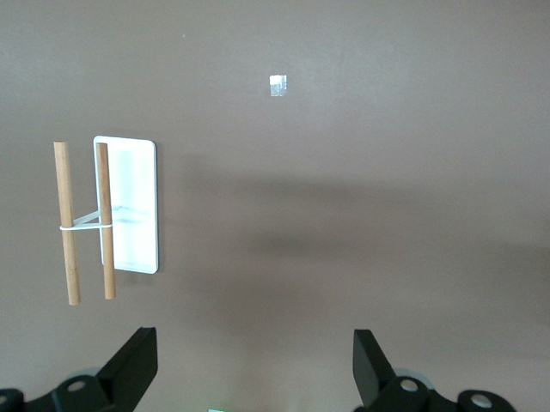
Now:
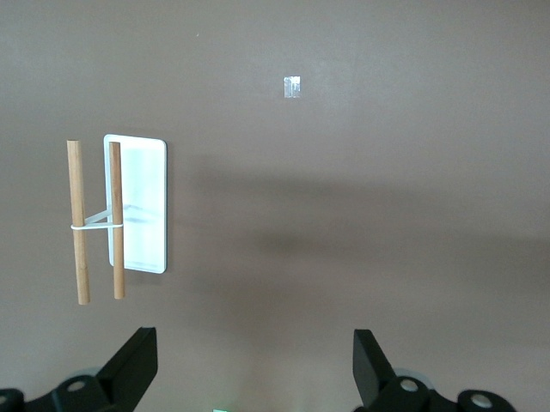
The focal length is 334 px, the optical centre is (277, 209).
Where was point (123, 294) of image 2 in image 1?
[114, 295]
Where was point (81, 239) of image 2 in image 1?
[70, 240]
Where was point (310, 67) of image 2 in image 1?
[296, 65]
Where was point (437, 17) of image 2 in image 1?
[421, 14]
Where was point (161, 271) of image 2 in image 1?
[153, 271]
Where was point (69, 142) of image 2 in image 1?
[55, 144]
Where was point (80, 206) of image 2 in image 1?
[68, 207]
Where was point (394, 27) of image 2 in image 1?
[378, 25]
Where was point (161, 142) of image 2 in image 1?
[151, 142]
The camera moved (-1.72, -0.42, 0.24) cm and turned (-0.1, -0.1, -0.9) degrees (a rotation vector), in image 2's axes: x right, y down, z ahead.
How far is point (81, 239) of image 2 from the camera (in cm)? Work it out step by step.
Match in image 1: (70, 240)
Lens distortion: small
Corrected for the turn = (70, 240) rotated by (0.1, 0.1, 0.9) degrees = (70, 236)
Disparity in x = 70 − 81 = -11 px
Pixels from centre = 70 − 277 = -207 px
Depth = (focal length × move right − pixels from centre × move ahead) ÷ disparity = (334 × (-1.72) − (-207) × 0.24) ÷ (-11) = (-574.48 − (-49.68)) ÷ (-11) = -524.8 ÷ (-11) = 47.7 cm
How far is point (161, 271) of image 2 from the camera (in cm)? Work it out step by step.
Match in image 1: (153, 271)
Lens distortion: small
Corrected for the turn = (153, 271) rotated by (0.1, 0.1, 0.9) degrees = (153, 268)
Disparity in x = 153 − 161 = -8 px, too small to triangulate
Estimated depth ≈ 61.0 cm
